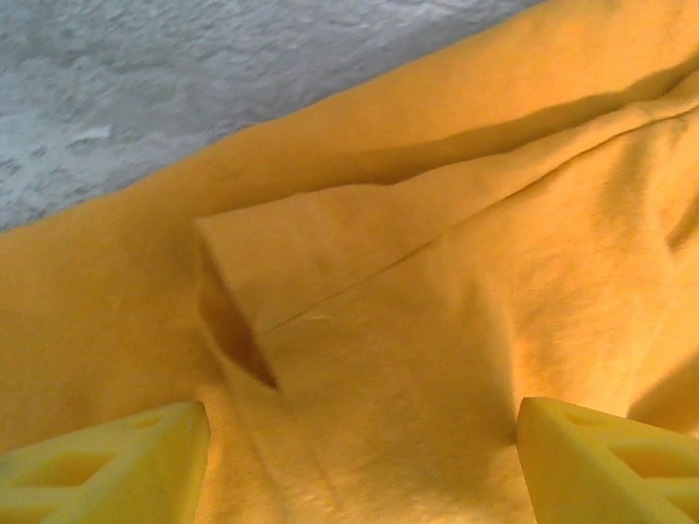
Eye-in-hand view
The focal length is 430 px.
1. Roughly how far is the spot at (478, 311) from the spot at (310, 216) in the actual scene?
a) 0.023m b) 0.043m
b
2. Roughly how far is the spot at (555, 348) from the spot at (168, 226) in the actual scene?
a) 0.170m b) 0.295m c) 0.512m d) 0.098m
d
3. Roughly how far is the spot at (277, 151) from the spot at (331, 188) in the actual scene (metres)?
0.017m.
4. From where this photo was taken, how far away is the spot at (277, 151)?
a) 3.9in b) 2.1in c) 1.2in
a
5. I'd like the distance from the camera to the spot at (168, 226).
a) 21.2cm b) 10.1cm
b
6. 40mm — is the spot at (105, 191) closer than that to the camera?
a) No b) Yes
a
